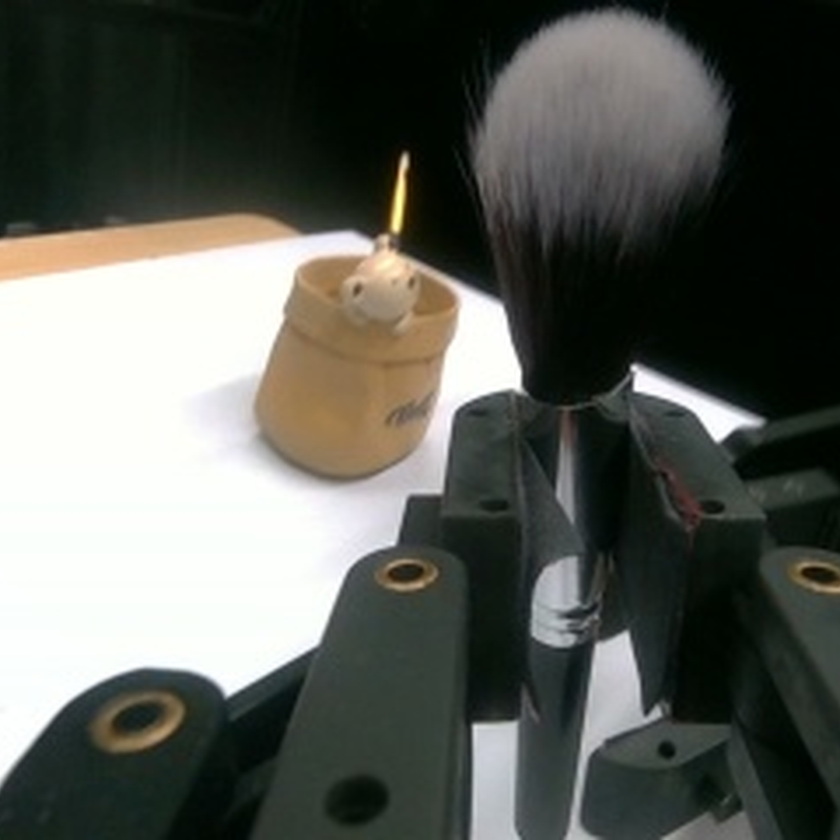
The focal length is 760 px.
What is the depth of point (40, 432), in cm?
30.9
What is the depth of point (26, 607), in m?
0.23
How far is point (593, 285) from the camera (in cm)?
8.0
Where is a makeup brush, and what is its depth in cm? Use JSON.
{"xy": [600, 131], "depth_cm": 7.6}
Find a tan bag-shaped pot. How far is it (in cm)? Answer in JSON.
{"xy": [351, 379], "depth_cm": 31.1}
